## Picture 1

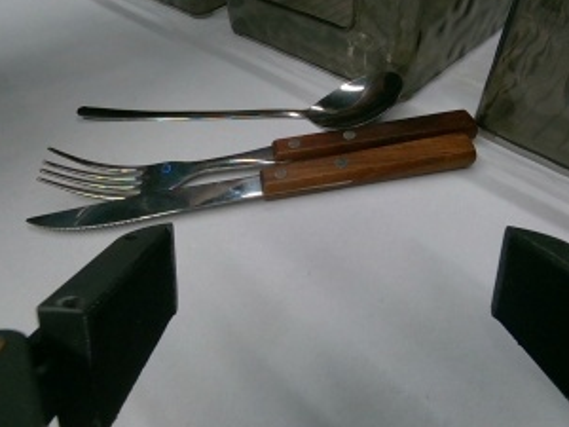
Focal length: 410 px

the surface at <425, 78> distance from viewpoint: 0.226 m
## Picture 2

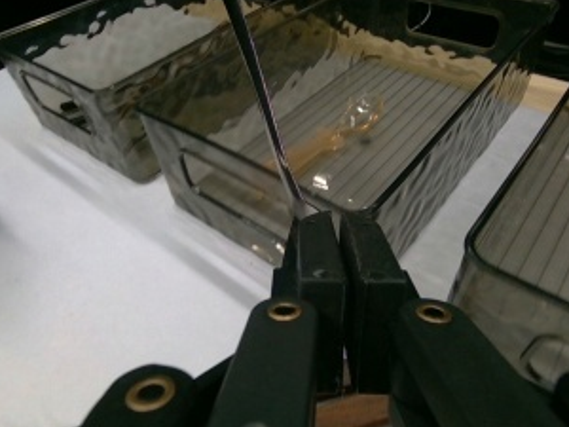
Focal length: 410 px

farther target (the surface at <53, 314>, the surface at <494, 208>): the surface at <53, 314>
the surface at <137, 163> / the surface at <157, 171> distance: 0.022 m
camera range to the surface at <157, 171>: 0.307 m
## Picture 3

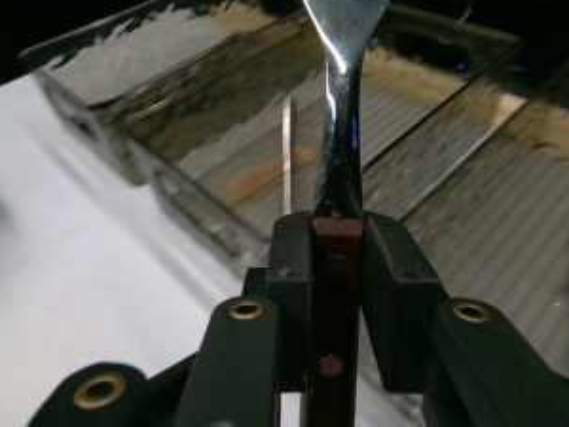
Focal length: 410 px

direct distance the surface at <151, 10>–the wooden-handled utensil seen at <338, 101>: 0.412 m
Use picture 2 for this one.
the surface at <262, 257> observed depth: 0.238 m
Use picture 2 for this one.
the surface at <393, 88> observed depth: 0.358 m
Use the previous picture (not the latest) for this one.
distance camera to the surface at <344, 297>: 0.077 m
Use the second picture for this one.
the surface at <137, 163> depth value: 0.287 m
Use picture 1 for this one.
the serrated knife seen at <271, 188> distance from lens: 0.180 m
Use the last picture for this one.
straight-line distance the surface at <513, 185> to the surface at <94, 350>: 0.308 m
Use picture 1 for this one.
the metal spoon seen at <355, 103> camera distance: 0.205 m
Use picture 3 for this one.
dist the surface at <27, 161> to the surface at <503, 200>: 0.411 m
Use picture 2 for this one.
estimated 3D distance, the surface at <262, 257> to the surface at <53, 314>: 0.120 m
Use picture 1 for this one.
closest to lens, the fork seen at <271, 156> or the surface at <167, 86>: the fork seen at <271, 156>
